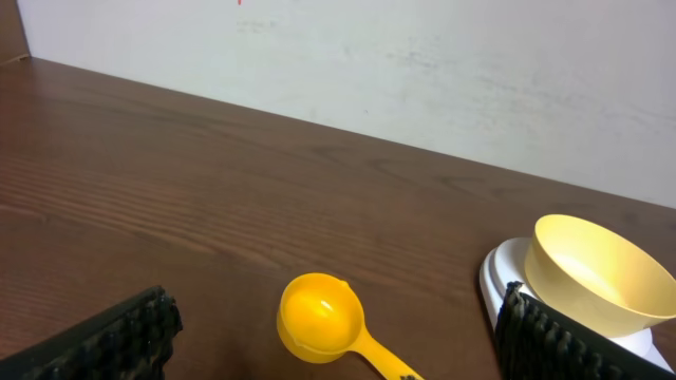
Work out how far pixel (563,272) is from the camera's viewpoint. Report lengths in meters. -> I'd say 0.269m.
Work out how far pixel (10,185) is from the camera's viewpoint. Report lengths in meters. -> I'd say 0.329m.
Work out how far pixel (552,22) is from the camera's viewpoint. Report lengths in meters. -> I'd say 0.506m.
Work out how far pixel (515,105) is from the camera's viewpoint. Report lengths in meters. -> I'd say 0.571m.
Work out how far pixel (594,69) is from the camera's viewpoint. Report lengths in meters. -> I'd say 0.535m.
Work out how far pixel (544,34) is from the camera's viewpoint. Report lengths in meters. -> I'd say 0.514m.
